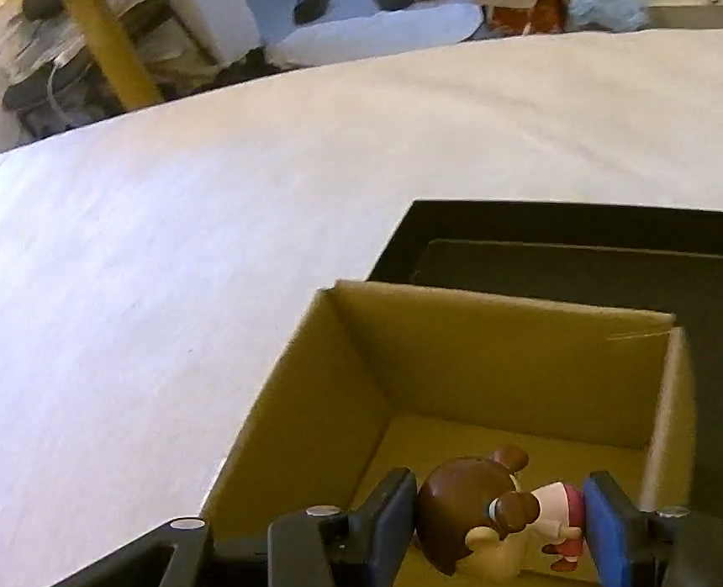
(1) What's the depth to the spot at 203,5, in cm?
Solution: It's about 163.3 centimeters away.
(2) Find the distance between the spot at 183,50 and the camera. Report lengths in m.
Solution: It's about 1.665 meters away.
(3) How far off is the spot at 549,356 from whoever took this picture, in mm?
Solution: About 234 millimeters.
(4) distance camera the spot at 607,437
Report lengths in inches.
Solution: That's 9.9 inches.
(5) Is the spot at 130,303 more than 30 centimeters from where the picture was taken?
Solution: Yes
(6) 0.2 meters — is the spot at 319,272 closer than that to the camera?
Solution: No
